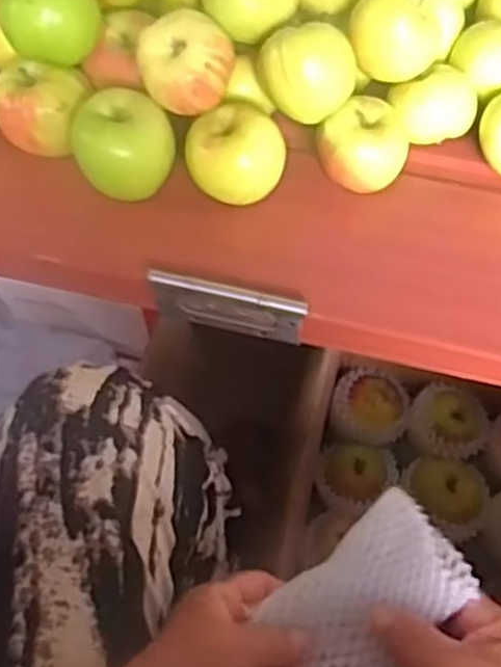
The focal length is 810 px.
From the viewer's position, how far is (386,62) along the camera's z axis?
1.749ft

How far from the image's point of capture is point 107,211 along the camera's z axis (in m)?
0.56

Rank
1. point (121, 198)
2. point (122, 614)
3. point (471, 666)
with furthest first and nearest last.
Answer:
point (121, 198) → point (122, 614) → point (471, 666)

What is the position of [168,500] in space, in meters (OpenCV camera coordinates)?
(-0.044, 0.093, 0.459)

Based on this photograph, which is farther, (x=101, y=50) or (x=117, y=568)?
(x=101, y=50)

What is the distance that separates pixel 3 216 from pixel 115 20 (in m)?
0.16

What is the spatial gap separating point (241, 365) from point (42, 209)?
0.33 metres

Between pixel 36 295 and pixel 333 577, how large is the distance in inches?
17.87

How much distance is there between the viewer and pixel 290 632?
42.9 cm

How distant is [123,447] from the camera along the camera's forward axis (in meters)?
0.44

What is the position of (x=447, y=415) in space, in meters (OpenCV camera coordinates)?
(0.193, 0.079, 0.777)

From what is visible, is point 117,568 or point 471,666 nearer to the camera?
point 471,666

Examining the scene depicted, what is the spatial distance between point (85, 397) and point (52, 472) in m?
0.04

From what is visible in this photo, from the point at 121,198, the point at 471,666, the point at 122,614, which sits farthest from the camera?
the point at 121,198

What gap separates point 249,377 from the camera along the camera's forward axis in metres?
0.83

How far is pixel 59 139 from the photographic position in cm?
55.0

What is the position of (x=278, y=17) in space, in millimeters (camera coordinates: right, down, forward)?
(19, -211, 533)

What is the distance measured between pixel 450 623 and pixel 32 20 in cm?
43.7

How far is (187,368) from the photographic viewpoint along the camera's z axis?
725mm

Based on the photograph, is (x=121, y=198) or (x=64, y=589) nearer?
(x=64, y=589)

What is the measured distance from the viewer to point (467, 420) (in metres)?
0.78

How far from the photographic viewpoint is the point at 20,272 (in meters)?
0.55

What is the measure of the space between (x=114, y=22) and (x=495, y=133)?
0.28m
